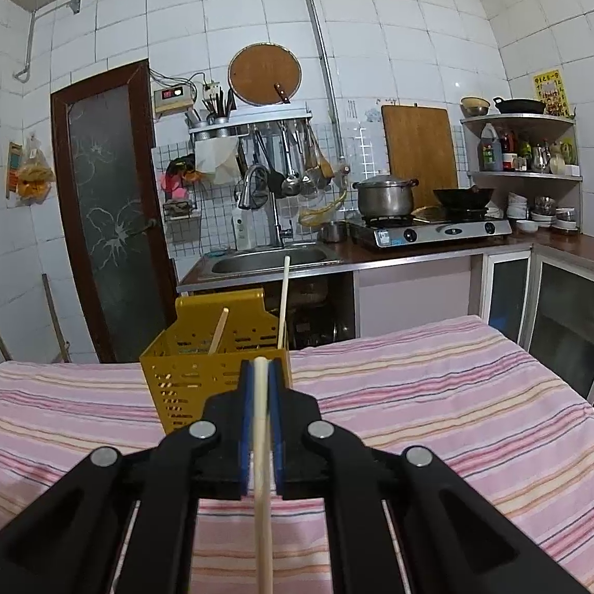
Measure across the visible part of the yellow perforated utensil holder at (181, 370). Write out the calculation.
True span ≈ 16.0 cm
Edges: (145, 376), (278, 323)
Span in pixels = √((278 − 145)² + (376 − 323)²) = 143 px
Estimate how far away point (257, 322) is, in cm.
36.7
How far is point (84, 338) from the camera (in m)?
1.801
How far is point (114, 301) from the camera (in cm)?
175.1
